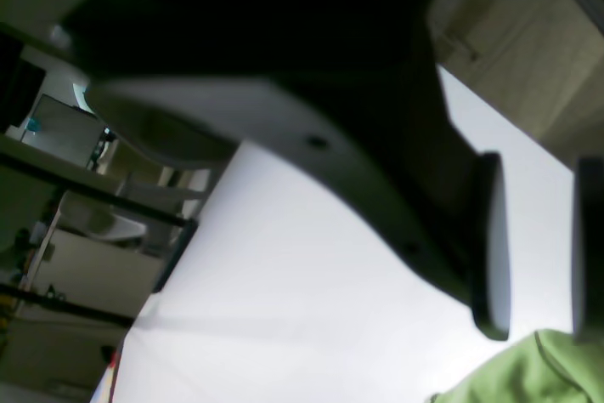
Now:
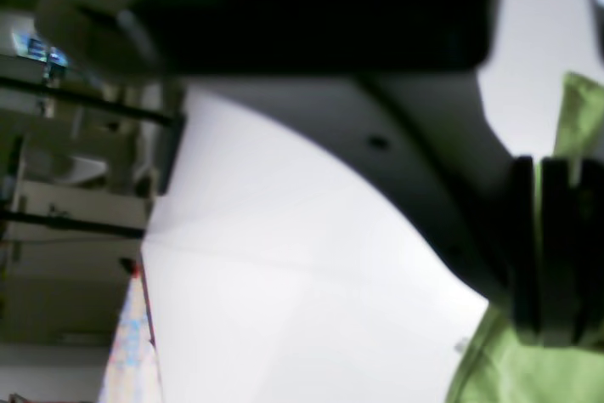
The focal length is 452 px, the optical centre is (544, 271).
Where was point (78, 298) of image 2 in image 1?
[81, 351]
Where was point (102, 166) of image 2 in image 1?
[142, 228]
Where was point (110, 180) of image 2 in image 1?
[146, 242]
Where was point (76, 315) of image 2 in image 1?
[75, 368]
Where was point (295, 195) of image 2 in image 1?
[253, 334]
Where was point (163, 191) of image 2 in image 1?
[158, 289]
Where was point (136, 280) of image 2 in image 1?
[110, 370]
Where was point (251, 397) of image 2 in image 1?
out of view
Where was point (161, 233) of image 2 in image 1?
[144, 329]
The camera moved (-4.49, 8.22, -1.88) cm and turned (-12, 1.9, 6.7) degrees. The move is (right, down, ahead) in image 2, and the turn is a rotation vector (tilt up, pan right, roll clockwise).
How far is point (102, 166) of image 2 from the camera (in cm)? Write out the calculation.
Same point in image 1: (142, 228)
Lens distortion: too large to triangulate
Depth by eye ≈ 350.9 cm
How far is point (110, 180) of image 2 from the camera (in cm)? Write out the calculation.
Same point in image 1: (146, 242)
Lens distortion: too large to triangulate
Depth by eye ≈ 358.3 cm
